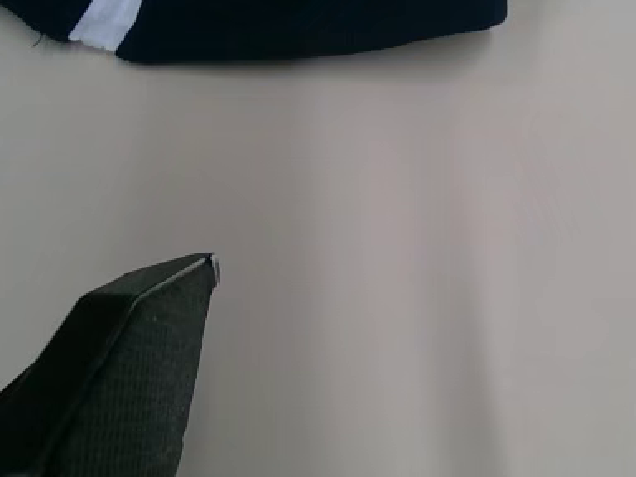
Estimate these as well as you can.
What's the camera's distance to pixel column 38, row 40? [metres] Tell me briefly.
0.230 metres.
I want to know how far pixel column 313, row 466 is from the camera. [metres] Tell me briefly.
Maybe 0.178 metres.
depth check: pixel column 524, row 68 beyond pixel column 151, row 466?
Yes.
